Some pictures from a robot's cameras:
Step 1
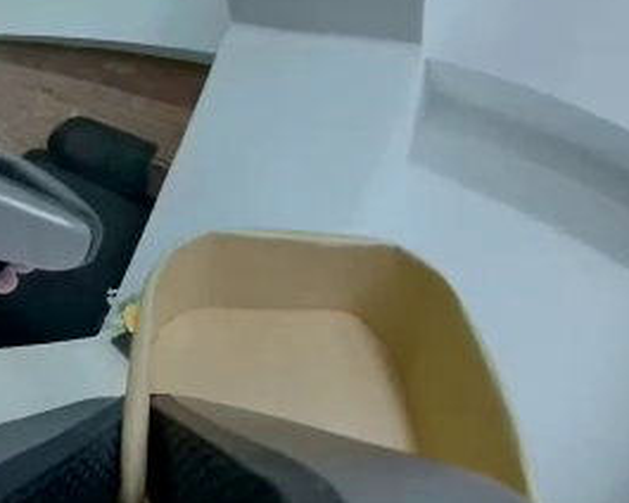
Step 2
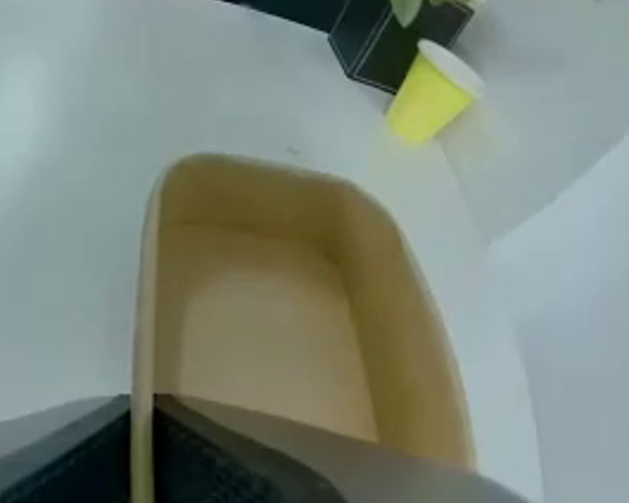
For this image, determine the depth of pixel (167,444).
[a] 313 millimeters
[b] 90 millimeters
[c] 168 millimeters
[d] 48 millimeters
[b]
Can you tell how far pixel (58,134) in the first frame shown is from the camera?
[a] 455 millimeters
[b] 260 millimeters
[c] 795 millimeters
[c]
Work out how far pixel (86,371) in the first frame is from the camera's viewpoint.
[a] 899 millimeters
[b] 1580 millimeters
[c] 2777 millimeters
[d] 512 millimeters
[d]
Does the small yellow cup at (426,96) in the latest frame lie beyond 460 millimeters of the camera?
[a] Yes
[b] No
[b]
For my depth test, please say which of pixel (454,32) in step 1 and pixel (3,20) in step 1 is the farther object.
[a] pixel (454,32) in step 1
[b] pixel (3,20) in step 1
[b]
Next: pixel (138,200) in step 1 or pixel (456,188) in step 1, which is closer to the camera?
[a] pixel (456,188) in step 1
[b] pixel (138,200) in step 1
[a]
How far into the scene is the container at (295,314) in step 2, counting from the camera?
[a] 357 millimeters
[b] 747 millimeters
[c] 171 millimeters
[c]
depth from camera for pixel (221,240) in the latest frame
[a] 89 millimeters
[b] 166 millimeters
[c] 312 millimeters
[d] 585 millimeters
[b]
